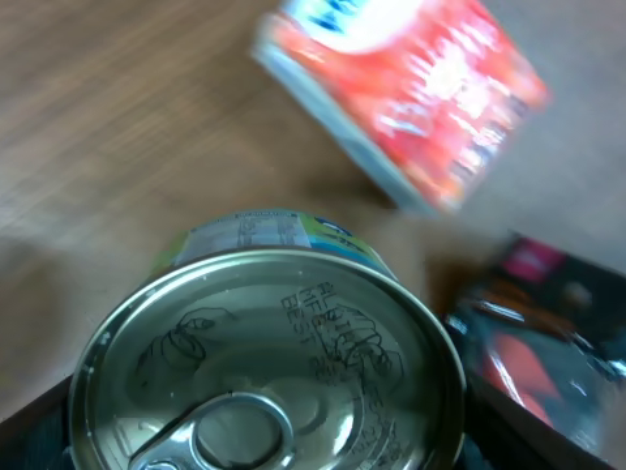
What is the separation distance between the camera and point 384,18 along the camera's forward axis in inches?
4.47

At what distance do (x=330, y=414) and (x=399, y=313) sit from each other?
2.2cm

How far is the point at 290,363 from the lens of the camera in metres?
0.074

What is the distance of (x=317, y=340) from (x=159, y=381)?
2.8 cm

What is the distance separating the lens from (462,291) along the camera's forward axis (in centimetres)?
16.1

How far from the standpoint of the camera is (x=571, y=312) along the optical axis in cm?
15.4

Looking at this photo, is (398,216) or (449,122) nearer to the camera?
(449,122)

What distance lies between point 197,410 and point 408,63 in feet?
0.327

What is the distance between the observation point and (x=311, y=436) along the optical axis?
0.077 meters

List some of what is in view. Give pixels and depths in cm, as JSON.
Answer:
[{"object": "can", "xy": [268, 353], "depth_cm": 7.3}]

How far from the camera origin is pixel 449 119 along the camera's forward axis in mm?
121

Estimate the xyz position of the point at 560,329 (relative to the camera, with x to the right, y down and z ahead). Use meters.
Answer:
(0.085, 0.033, 0.154)

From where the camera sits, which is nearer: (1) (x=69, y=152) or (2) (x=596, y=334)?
(1) (x=69, y=152)

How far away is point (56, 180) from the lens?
0.407 feet

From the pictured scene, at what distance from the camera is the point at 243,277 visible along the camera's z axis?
0.070 meters

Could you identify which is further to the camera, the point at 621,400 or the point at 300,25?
the point at 621,400

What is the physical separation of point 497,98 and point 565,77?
0.202 feet

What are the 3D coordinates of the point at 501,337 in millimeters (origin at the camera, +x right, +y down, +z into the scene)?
(64, 35, 150)
